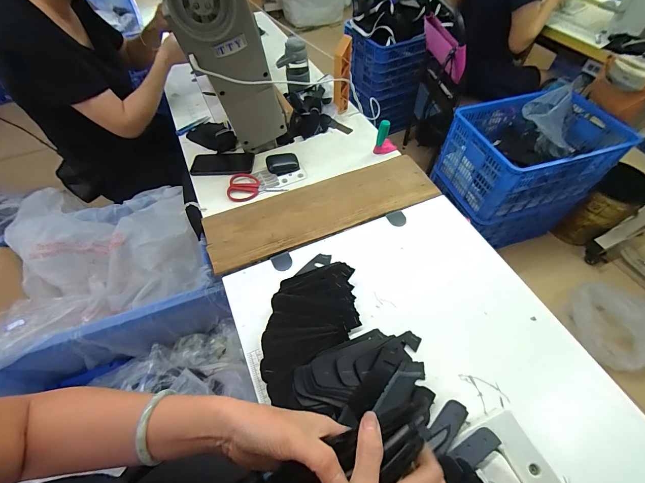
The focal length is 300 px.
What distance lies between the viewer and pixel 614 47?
128.8cm

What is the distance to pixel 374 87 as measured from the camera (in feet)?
7.079

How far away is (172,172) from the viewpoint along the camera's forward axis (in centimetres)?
107.5

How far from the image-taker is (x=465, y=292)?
59.8 cm

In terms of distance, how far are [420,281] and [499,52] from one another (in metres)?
1.628

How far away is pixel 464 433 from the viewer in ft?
1.457

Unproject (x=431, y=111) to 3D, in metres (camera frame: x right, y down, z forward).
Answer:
(0.618, -0.736, 1.704)

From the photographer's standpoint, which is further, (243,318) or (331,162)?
(331,162)

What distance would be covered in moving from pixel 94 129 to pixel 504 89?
197.5 centimetres

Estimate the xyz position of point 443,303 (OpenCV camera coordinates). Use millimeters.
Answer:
(233, 120, 579)

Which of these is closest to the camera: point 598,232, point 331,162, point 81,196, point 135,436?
point 135,436

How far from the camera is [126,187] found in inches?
44.85

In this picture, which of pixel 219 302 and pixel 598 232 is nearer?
pixel 219 302

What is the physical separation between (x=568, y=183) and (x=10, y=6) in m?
2.022

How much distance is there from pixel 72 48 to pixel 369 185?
0.902 meters

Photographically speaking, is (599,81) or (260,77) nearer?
(260,77)

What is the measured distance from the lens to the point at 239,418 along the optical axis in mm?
256

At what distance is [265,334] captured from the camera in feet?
1.685

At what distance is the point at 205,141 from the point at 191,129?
0.269ft

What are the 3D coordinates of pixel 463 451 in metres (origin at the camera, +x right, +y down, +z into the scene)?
(0.200, 0.299, 0.426)

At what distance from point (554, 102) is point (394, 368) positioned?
65.70 inches

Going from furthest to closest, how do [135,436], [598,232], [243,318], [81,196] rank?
1. [598,232]
2. [81,196]
3. [243,318]
4. [135,436]

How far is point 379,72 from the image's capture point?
203.3 centimetres
